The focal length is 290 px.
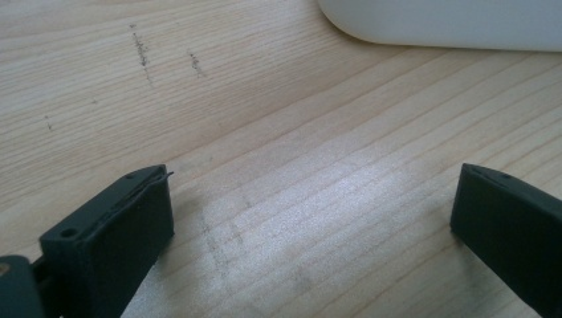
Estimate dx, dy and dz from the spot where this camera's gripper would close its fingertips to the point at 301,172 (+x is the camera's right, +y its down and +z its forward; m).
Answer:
(-0.002, -0.002, -0.008)

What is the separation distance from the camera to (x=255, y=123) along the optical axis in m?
0.12

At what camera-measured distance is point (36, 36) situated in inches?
5.40

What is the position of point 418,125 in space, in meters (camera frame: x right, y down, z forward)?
(0.054, -0.013, 0.114)

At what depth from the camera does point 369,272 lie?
3.55 inches

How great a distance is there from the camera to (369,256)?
0.09 meters

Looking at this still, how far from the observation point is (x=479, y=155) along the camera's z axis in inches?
4.25

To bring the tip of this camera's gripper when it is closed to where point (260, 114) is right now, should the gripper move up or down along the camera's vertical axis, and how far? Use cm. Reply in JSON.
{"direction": "up", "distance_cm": 2.5}

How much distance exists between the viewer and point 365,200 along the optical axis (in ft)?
0.33

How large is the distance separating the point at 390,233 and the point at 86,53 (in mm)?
151

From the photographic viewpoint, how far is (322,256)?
0.09 m

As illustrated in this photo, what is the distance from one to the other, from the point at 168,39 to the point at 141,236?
103mm

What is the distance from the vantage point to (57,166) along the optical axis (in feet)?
0.35

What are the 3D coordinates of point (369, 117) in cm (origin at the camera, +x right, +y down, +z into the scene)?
(3.5, -1.7, 11.6)

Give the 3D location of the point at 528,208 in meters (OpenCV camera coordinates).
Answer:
(0.052, 0.011, 0.061)

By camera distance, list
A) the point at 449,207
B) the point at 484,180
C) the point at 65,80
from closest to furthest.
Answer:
the point at 484,180, the point at 449,207, the point at 65,80

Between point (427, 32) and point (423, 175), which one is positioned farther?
point (427, 32)

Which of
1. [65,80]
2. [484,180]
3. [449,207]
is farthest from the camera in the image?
[65,80]

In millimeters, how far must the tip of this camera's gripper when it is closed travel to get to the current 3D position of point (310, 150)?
12

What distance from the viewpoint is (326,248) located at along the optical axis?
0.307 ft

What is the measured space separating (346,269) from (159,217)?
58 millimetres

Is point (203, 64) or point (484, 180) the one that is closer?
point (484, 180)

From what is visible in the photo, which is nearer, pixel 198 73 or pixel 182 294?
pixel 182 294

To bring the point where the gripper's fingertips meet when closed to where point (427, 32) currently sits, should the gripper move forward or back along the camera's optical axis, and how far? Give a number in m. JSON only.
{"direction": "forward", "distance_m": 0.022}

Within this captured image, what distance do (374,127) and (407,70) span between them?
35 millimetres

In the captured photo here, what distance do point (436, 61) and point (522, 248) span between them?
9.4 cm

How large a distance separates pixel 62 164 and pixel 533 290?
146 mm
